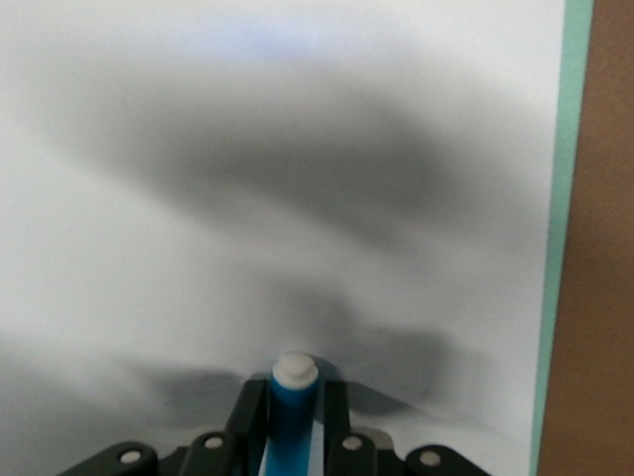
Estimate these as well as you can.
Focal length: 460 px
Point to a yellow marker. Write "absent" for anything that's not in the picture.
absent
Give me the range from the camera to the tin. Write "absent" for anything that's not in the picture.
absent
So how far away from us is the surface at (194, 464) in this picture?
From the viewpoint of this photo, the surface at (194, 464) is 4 inches away.
